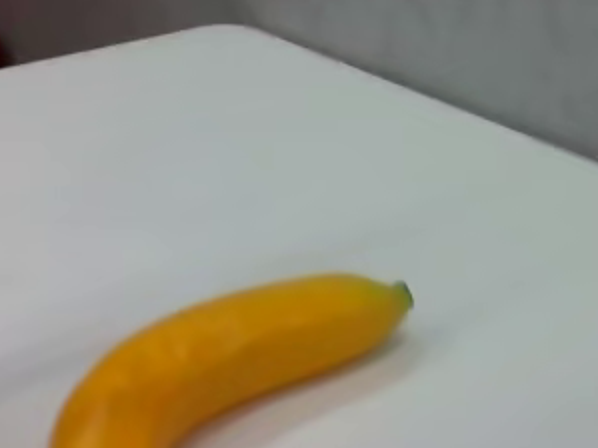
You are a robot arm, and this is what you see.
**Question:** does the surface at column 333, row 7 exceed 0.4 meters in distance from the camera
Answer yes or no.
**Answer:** yes

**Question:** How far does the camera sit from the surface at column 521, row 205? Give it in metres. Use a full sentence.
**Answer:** From where the picture was taken, the surface at column 521, row 205 is about 0.634 meters away.

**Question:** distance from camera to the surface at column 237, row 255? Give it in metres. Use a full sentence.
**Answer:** The camera is separated from the surface at column 237, row 255 by 0.571 meters.

